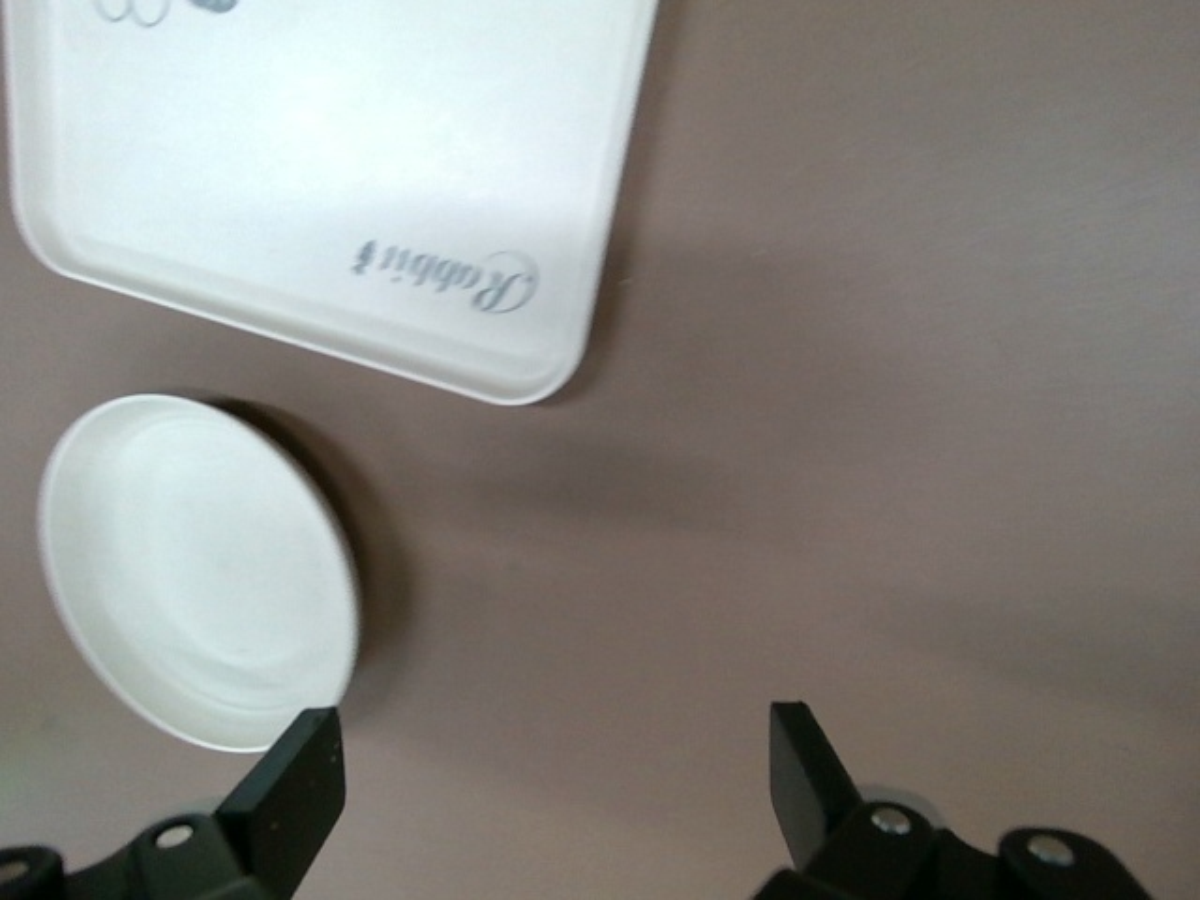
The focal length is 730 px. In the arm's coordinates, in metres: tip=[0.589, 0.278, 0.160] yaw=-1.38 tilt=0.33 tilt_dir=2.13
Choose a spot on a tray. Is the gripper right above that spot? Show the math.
Tray: at (338, 169)
Where the gripper would land: (687, 511)
Error right in the picture: about -0.153 m
Error up in the picture: about 0.145 m
Picture right, in the arm's axes = (cos(yaw), sin(yaw)) = (cos(-1.38), sin(-1.38)) = (0.190, -0.982)
Picture up, in the arm's axes = (-sin(yaw), cos(yaw)) = (0.982, 0.190)
Move = error right * picture right + error up * picture up = -0.153 * (0.190, -0.982) + 0.145 * (0.982, 0.190) = (0.113, 0.178) m
Target = tip + move = (0.589, 0.278) + (0.113, 0.178) = (0.702, 0.456) m
Distance to move = sqrt(0.113^2 + 0.178^2) = 0.211 m
Lined up (within 0.02 m)? 0.211 >= 0.02, so no
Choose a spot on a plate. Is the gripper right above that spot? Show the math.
Plate: at (197, 572)
Where the gripper would land: (687, 511)
Error right in the picture: about -0.271 m
Error up in the picture: about -0.058 m
Picture right, in the arm's axes = (cos(yaw), sin(yaw)) = (cos(-1.38), sin(-1.38)) = (0.190, -0.982)
Picture up, in the arm's axes = (-sin(yaw), cos(yaw)) = (0.982, 0.190)
Move = error right * picture right + error up * picture up = -0.271 * (0.190, -0.982) + (-0.058) * (0.982, 0.190) = (-0.108, 0.255) m
Target = tip + move = (0.589, 0.278) + (-0.108, 0.255) = (0.481, 0.533) m
Distance to move = sqrt((-0.108)^2 + 0.255^2) = 0.277 m
Lined up (within 0.02 m)? 0.277 >= 0.02, so no
